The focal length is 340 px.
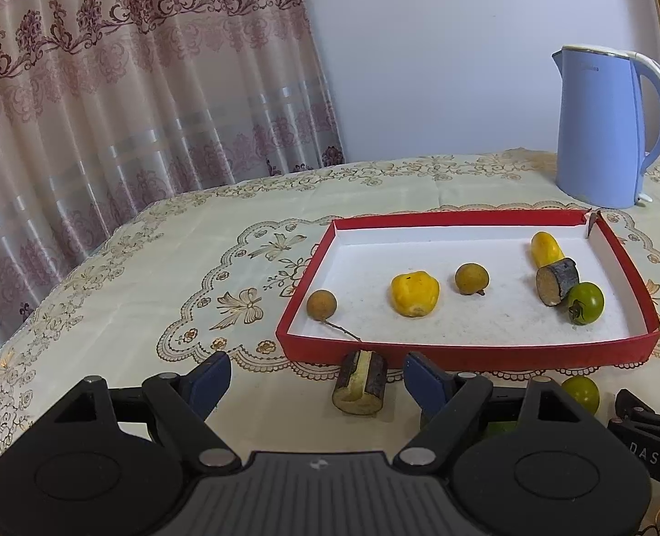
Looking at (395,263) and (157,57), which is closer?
(395,263)

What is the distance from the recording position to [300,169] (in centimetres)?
132.1

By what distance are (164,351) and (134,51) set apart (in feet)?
2.87

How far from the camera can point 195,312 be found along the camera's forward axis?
364mm

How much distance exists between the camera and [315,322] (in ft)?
1.02

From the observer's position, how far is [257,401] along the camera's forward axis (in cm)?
24.9

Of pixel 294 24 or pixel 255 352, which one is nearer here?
pixel 255 352

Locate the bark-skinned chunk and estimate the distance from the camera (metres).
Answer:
(360, 389), 0.210 metres

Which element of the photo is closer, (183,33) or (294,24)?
(183,33)

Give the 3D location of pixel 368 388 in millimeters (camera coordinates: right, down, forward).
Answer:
(25, 77, 208)

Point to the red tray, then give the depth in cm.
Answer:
[466, 353], 21.8 cm

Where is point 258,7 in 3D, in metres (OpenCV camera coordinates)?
(-0.250, -0.950, 0.962)

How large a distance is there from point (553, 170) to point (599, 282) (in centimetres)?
32.8

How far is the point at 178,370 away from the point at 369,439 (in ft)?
0.63

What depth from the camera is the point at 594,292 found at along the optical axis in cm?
21.9

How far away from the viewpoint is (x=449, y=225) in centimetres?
36.8

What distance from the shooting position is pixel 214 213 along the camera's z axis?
60.9 centimetres

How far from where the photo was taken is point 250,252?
45.6cm

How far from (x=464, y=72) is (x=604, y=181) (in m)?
0.83
